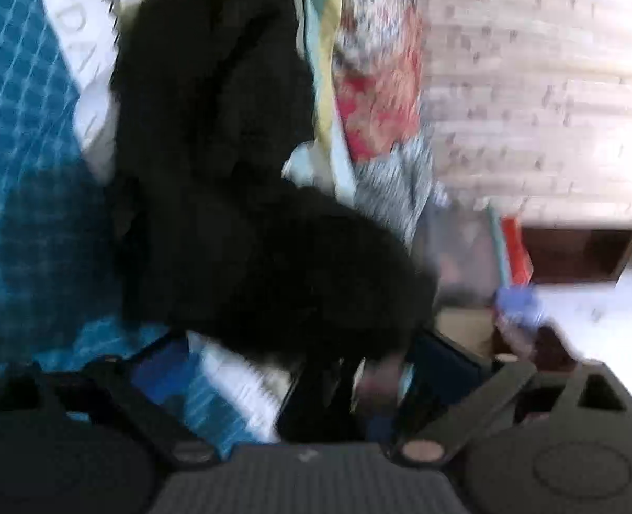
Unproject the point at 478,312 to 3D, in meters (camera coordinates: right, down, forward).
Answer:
(0.510, 0.175, 1.144)

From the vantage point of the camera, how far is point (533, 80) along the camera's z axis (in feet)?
3.858

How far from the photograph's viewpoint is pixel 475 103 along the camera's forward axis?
1.314m

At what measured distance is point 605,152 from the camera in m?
1.299

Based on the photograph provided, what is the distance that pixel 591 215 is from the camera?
156.2 centimetres

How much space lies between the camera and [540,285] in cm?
203.7

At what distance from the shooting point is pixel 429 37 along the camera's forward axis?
3.843 ft

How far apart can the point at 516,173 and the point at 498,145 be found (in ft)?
0.550

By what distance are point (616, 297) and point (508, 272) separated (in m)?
1.345

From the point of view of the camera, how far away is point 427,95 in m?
1.344

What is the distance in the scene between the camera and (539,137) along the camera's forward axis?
134.5 cm

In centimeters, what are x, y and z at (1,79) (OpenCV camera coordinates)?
(-11.6, -6.5, 9.8)

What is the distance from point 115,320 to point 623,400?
0.212 meters

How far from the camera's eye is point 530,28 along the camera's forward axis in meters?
1.034

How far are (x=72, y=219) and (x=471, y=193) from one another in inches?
66.24

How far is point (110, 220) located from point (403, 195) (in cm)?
87.7

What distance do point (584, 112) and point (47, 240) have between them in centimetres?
169.1

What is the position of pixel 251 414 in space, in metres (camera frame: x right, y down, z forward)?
(-0.060, 0.151, 0.349)

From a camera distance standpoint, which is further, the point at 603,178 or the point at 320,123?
the point at 603,178

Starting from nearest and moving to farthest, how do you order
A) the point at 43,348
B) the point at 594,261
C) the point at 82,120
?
the point at 43,348 < the point at 82,120 < the point at 594,261

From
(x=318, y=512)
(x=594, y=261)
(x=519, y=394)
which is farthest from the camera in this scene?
(x=594, y=261)

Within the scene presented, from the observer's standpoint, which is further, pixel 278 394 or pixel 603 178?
pixel 603 178
